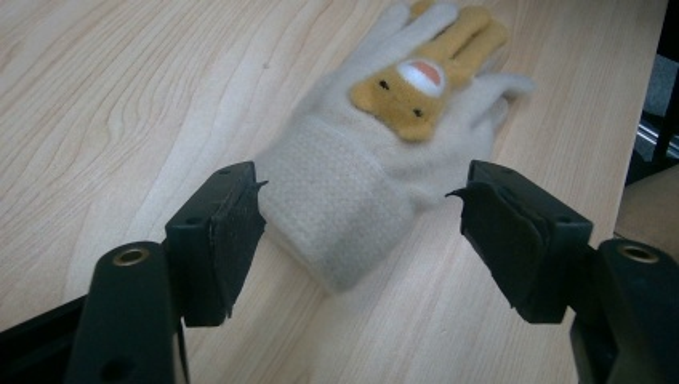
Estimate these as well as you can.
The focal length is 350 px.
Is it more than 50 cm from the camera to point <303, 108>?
No.
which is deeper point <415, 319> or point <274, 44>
Point <274, 44>.
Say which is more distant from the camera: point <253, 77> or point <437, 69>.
Point <253, 77>.
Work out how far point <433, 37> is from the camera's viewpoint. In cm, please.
20.3 cm.
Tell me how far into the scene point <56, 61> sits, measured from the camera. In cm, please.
19.5 cm.
